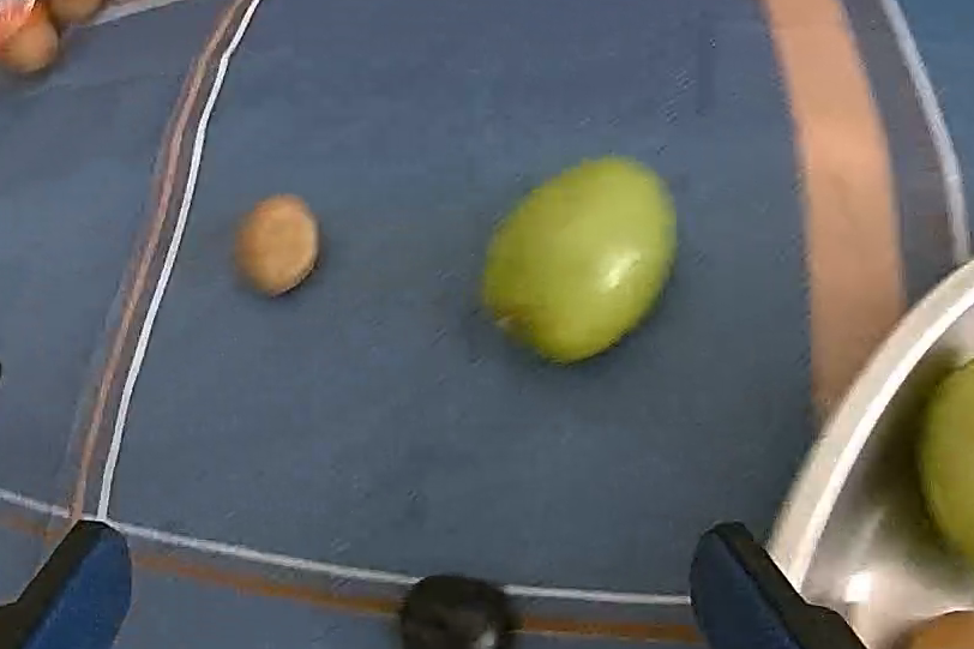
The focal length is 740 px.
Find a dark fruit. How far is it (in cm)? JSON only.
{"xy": [457, 625], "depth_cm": 13.9}
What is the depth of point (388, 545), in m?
0.167
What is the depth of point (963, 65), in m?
0.168
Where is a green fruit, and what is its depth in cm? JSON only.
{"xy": [577, 263], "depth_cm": 15.2}
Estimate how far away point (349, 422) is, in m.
0.183
